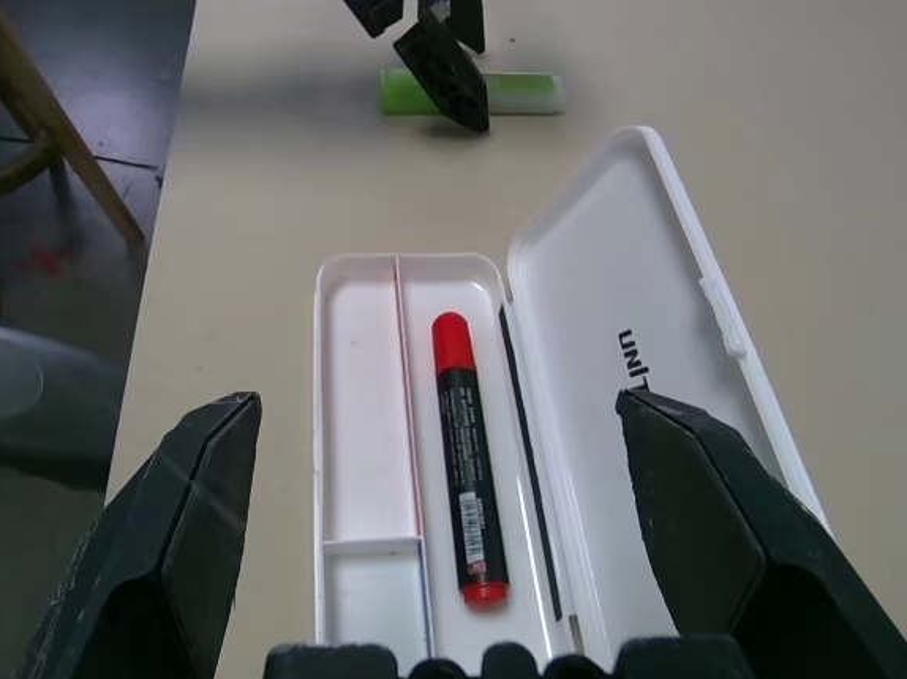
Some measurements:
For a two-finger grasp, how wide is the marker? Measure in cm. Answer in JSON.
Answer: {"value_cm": 1.6}
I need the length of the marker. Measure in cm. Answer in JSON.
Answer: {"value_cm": 12.3}
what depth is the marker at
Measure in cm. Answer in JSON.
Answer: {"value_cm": 21.5}
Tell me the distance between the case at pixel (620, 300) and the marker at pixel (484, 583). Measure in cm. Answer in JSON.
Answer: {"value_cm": 11.4}
